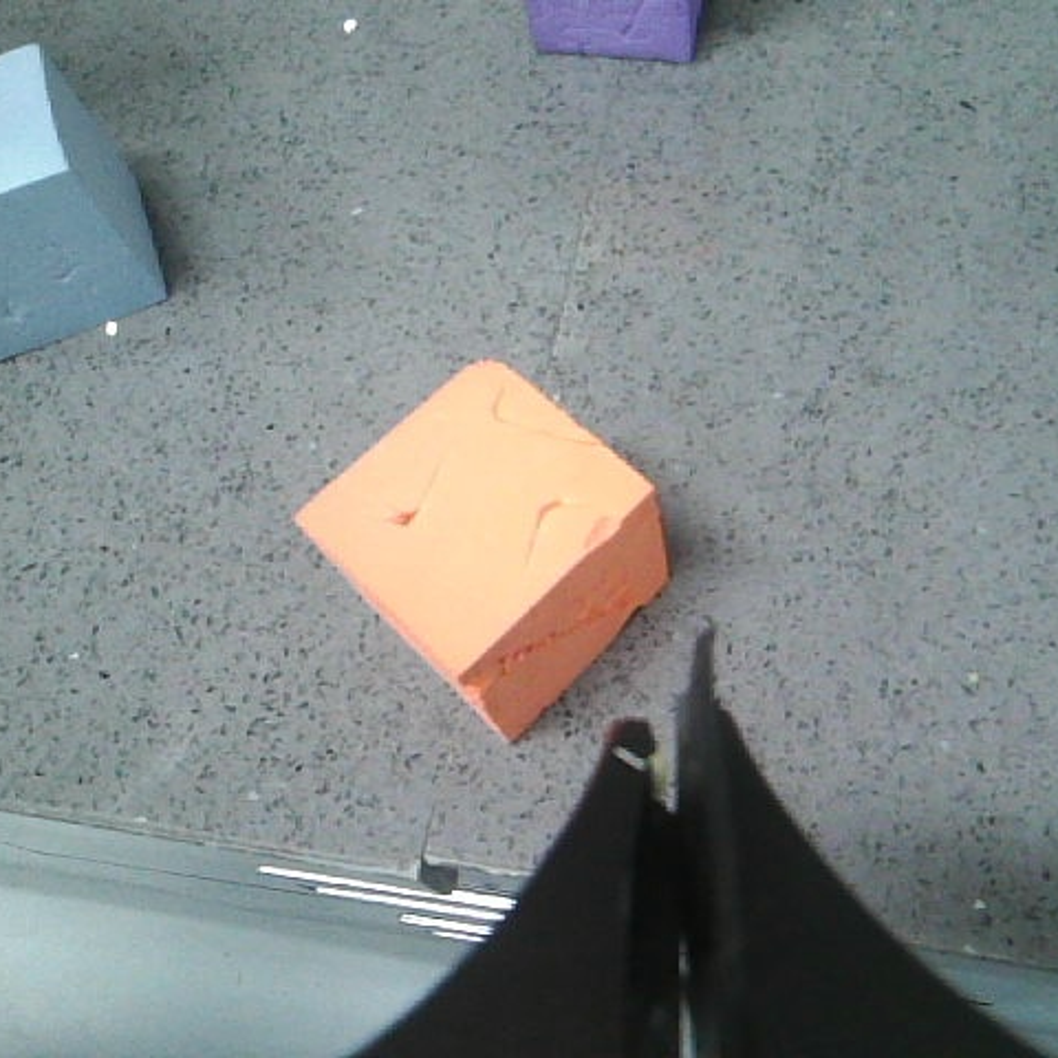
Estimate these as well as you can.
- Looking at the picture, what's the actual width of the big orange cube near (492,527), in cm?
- 7.9cm.
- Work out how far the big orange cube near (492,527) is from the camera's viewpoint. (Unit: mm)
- 250mm.
